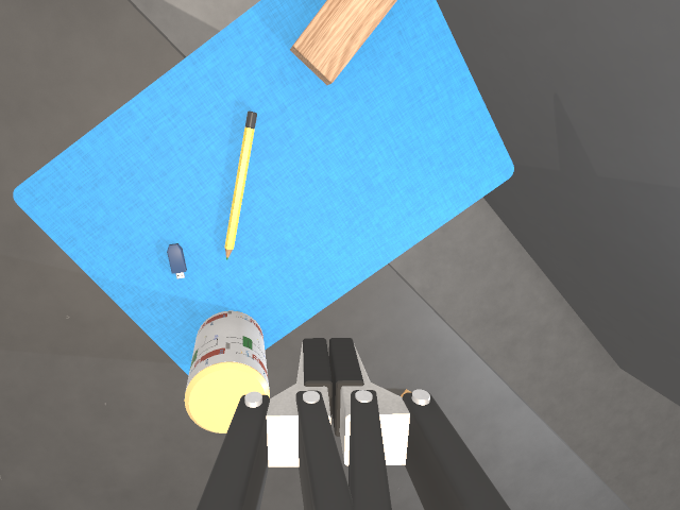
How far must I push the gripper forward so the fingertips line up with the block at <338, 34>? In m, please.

The block at <338, 34> is 0.275 m ahead.

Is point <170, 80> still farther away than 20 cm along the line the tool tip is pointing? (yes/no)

yes

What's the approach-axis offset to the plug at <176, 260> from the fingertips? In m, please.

0.270 m more.

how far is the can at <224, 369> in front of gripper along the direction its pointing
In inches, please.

Around 6.9 in forward.

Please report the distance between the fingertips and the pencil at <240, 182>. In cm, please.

Estimated at 28.7 cm.

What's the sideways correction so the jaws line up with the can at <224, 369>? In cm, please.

From here, 7.2 cm left.

